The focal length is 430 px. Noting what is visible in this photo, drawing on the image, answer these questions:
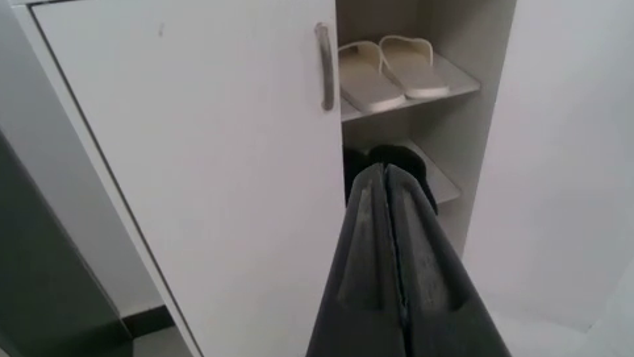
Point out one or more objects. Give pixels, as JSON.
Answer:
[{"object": "black slippers", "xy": [414, 164]}]

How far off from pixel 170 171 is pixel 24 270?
0.769 feet

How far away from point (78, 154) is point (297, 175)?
1.006ft

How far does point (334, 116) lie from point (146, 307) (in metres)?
0.509

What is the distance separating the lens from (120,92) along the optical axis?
0.314 meters

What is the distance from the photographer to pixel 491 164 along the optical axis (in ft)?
1.543

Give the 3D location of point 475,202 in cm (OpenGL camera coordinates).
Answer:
(19.0, -2.8, -50.5)

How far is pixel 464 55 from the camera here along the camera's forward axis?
47.4 cm

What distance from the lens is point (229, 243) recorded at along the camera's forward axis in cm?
41.8

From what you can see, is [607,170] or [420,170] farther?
[420,170]

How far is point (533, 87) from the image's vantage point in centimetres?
40.9

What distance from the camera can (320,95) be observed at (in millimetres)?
363

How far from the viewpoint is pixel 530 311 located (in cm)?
58.9

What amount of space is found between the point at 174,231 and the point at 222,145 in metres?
0.095

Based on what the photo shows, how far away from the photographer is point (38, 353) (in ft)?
1.466

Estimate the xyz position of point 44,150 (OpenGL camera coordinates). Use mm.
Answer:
(-316, 31, -528)

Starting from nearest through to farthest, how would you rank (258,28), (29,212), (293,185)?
(258,28) → (293,185) → (29,212)

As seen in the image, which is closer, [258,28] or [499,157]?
[258,28]
